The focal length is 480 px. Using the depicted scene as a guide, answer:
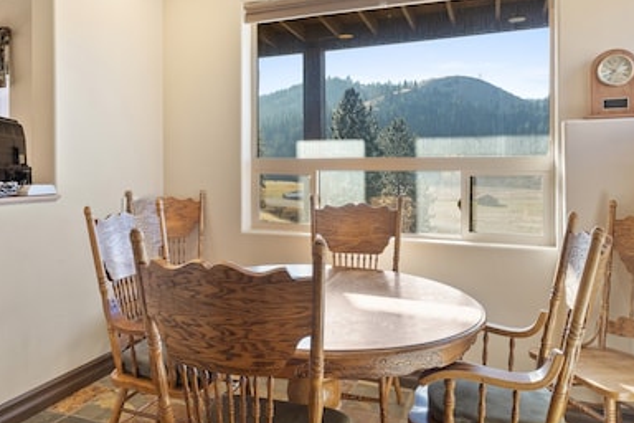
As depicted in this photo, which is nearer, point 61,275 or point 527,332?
point 527,332

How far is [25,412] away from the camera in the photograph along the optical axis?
2380 millimetres

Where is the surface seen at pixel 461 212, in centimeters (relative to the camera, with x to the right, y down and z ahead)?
(82, -1, 286)

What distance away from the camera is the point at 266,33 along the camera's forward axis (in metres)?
3.20

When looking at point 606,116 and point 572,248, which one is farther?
point 606,116

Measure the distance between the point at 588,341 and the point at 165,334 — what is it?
206cm

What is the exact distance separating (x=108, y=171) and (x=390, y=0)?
6.60ft

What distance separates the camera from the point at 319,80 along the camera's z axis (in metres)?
3.14

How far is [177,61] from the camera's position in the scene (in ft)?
10.7

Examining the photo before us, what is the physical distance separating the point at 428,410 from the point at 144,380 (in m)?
1.00

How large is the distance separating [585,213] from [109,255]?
2.18 metres

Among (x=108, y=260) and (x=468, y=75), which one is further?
(x=468, y=75)

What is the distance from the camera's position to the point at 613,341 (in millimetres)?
2550

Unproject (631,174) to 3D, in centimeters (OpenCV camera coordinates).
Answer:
(144, -18, 234)

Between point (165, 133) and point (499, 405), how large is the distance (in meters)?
2.65

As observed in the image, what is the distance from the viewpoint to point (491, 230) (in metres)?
2.82

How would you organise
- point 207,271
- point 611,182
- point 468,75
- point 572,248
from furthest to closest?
point 468,75 → point 611,182 → point 572,248 → point 207,271

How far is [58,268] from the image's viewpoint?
259cm

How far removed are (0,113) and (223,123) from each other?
2331mm

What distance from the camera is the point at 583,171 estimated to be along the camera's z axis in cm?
239

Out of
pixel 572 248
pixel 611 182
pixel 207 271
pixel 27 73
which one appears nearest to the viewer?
pixel 207 271

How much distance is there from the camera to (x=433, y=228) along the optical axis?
2932 millimetres

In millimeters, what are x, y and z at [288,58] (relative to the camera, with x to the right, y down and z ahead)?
(-202, -1049, 3193)
